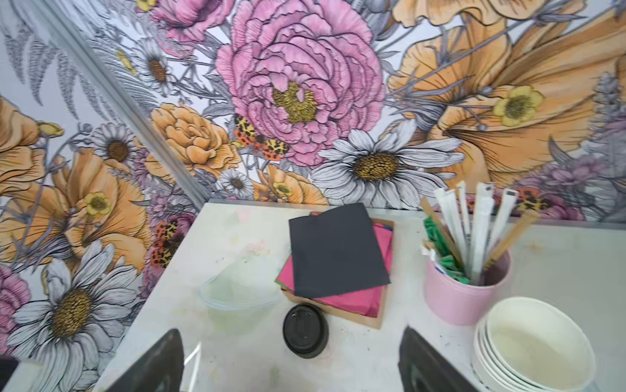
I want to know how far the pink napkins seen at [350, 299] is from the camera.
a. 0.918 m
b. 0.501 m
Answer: b
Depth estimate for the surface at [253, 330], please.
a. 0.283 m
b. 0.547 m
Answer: b
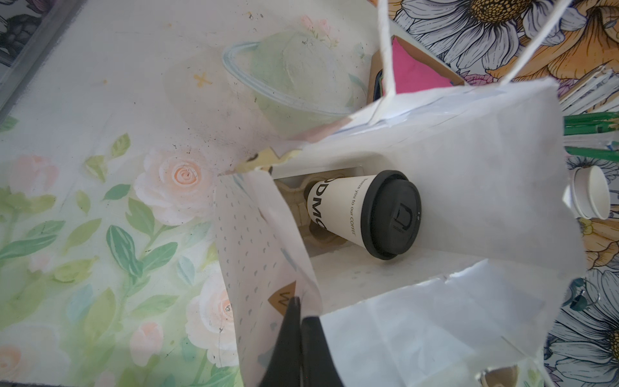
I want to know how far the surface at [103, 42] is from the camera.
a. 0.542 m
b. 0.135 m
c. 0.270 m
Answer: c
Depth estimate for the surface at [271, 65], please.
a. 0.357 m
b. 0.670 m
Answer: a
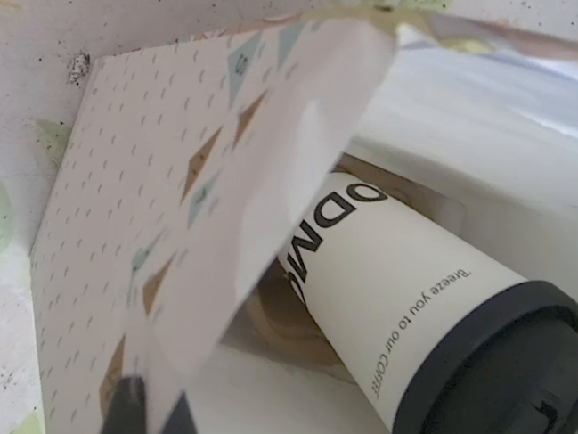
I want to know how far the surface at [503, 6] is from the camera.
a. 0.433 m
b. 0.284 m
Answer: a
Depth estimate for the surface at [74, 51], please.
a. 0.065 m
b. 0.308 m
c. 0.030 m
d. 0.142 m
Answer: b
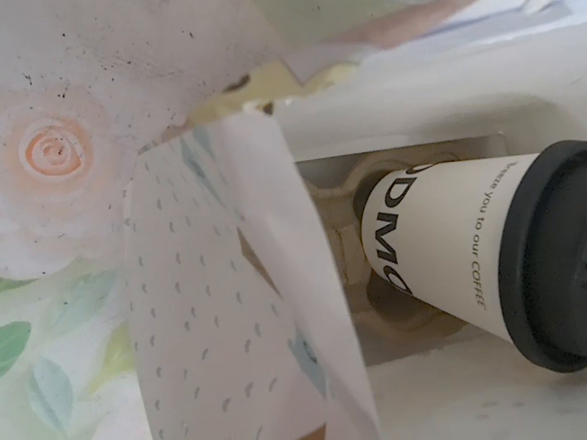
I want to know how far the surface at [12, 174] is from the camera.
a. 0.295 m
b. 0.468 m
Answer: a
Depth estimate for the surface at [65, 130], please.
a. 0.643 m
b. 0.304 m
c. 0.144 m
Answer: b
